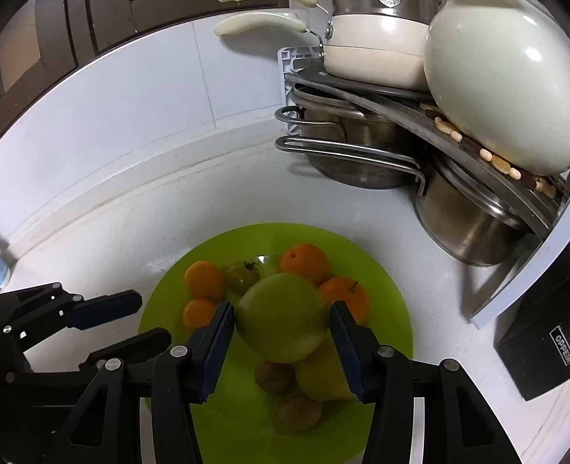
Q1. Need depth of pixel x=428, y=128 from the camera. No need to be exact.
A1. 0.14 m

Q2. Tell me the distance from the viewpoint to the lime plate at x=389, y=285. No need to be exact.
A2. 0.17 m

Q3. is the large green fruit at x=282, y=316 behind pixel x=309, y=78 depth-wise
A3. no

